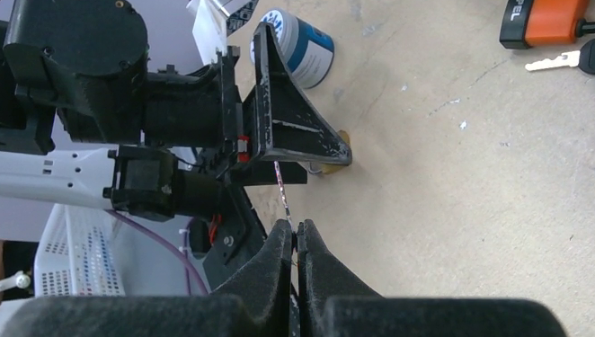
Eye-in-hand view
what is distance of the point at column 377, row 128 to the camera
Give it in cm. Roughly 36 cm.
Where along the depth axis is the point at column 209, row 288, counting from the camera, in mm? Roughly 529 mm from the viewpoint.
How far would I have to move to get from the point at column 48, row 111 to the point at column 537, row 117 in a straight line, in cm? Straight line: 33 cm.
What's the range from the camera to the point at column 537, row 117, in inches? About 10 in.
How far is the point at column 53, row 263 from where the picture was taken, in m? I'd say 0.92 m.
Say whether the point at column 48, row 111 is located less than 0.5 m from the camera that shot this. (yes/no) yes
